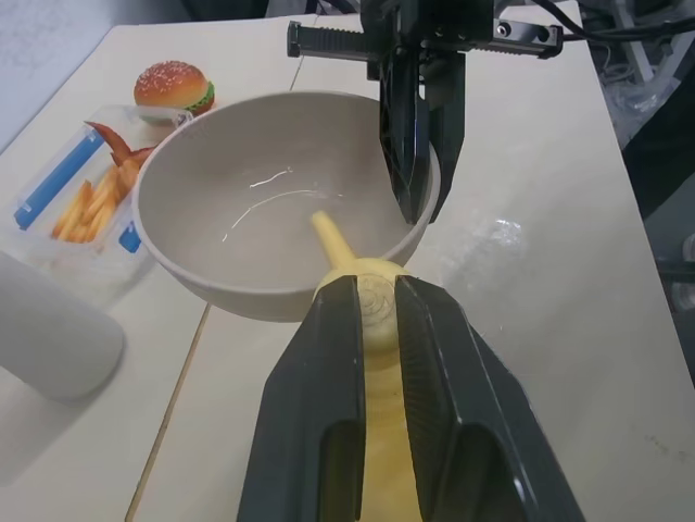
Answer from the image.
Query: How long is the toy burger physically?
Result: 8.2 centimetres.
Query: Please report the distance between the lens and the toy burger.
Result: 45.7 centimetres.
